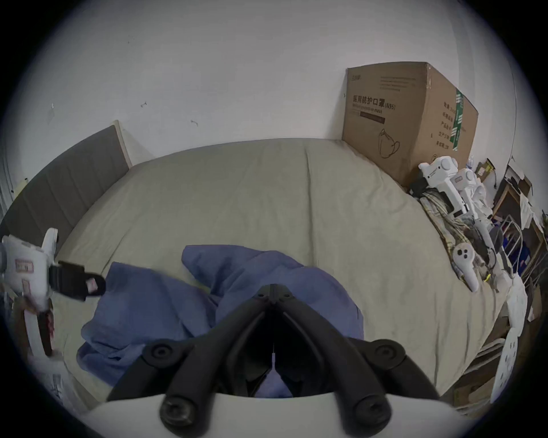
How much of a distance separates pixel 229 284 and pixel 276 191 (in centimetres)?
29.0

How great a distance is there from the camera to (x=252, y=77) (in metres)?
0.65

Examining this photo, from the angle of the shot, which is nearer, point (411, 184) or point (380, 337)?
point (380, 337)

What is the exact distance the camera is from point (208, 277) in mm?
227

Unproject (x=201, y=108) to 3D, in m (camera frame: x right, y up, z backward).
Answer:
(-0.422, 0.642, -0.736)

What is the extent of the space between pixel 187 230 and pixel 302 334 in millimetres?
342

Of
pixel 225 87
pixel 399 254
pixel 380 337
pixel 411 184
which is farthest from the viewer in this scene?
pixel 225 87

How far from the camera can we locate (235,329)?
0.06m

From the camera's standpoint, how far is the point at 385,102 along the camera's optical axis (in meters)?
0.46

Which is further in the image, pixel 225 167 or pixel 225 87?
pixel 225 87

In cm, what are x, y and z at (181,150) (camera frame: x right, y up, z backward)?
(-59.8, 44.4, -88.4)

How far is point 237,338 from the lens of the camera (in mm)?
57

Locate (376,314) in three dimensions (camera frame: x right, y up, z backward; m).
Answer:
(0.155, -0.143, -0.185)

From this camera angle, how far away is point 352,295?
0.703 ft

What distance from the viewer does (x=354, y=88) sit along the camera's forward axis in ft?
2.10

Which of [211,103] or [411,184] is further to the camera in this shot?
[211,103]

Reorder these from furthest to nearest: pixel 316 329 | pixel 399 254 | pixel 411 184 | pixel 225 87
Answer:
pixel 225 87
pixel 411 184
pixel 399 254
pixel 316 329

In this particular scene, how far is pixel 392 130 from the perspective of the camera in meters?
0.48

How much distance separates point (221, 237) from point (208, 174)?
33.6cm

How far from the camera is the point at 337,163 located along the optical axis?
59.5 cm

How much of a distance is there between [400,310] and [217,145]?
1.04 meters

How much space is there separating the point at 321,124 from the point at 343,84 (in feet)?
1.02

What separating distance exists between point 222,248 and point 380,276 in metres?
0.28
